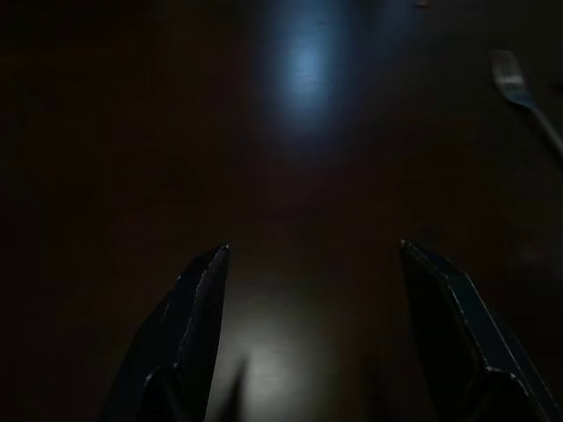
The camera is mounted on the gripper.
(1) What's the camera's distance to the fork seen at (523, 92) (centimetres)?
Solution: 29.4 cm.
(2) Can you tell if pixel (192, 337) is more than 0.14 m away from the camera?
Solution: No.
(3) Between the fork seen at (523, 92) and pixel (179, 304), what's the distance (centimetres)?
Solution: 33.0 cm.
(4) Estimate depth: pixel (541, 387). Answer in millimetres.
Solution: 60 mm.
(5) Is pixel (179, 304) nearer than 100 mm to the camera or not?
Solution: Yes.
